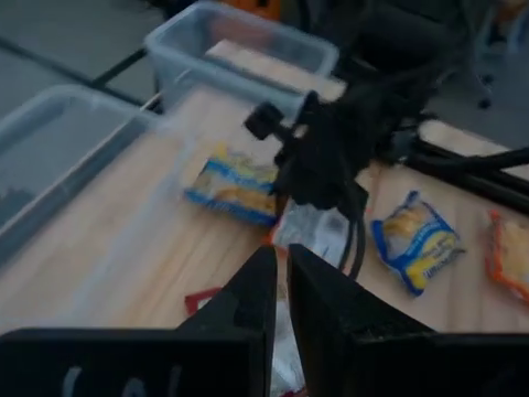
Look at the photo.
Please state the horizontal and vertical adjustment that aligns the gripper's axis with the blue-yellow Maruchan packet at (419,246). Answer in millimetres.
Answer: right 216 and down 168
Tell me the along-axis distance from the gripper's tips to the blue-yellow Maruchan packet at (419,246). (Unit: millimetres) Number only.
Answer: 342
